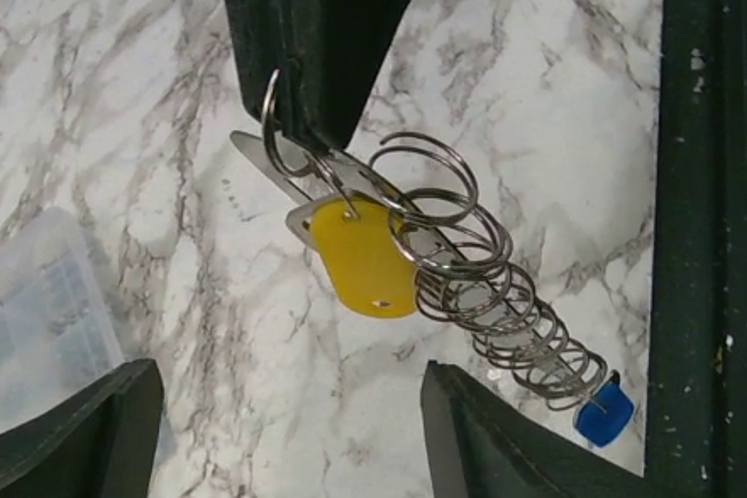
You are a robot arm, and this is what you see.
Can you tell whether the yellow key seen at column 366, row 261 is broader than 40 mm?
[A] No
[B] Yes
[A] No
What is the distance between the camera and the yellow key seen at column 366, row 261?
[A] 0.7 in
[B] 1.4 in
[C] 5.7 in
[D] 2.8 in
[C] 5.7 in
